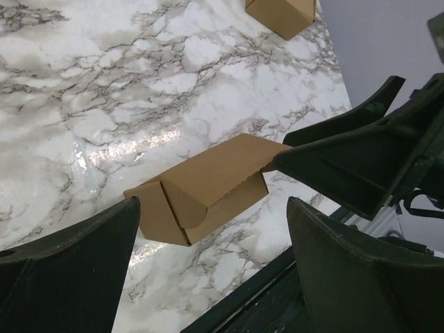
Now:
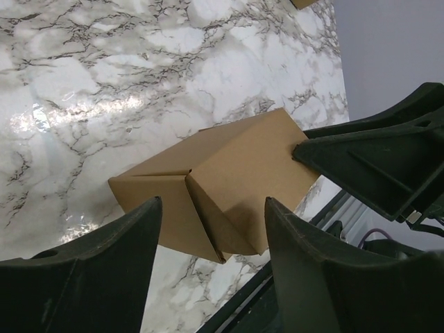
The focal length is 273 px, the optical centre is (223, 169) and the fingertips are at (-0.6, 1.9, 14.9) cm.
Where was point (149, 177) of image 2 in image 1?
[145, 184]
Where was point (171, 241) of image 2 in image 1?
[157, 235]
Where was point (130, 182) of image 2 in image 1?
[136, 188]
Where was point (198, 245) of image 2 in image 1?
[173, 234]
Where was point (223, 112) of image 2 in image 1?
[218, 134]
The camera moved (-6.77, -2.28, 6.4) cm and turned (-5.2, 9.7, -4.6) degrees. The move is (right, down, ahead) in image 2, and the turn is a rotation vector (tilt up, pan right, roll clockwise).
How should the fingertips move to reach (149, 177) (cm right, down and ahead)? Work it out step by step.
In image 1: (145, 184)
Lens distortion: small
Corrected for the turn = (145, 184) rotated by (5.2, -9.7, 4.6) degrees = (92, 151)
Parallax in x = 92 − 149 = -57 px
Pixels from centre = 92 − 223 = -131 px
Depth = (focal length × move right − pixels from centre × move ahead) / parallax = (273 × (-6.77) − (-131) × 6.4) / (-57) = (-1848.21 − (-838.4)) / (-57) = -1009.81 / (-57) = 17.7 cm
Right of the camera = (x − centre x) × depth / focal length = (149 − 223) × 17.7 / 273 = -4.8 cm
Down from the camera = (y − centre y) × depth / focal length = (177 − 169) × 17.7 / 273 = 0.5 cm
Offset = (right, down, depth) − fingertips = (-4.8, 0.5, 17.7) − (-0.6, 1.9, 14.9) = (-4.2, -1.4, 2.8) cm
Would the fingertips close on that exact spot? no
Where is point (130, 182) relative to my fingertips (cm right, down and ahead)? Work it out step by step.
In image 1: (136, 188)
Lens distortion: small
Corrected for the turn = (136, 188) rotated by (5.2, -9.7, 4.6) degrees = (81, 154)
Parallax in x = 81 − 130 = -49 px
Pixels from centre = 81 − 223 = -142 px
Depth = (focal length × move right − pixels from centre × move ahead) / parallax = (273 × (-6.77) − (-142) × 6.4) / (-49) = (-1848.21 − (-908.8)) / (-49) = -939.41 / (-49) = 19.2 cm
Right of the camera = (x − centre x) × depth / focal length = (130 − 223) × 19.2 / 273 = -6.5 cm
Down from the camera = (y − centre y) × depth / focal length = (182 − 169) × 19.2 / 273 = 0.9 cm
Offset = (right, down, depth) − fingertips = (-6.5, 0.9, 19.2) − (-0.6, 1.9, 14.9) = (-5.9, -1.0, 4.3) cm
Would the fingertips close on that exact spot? no
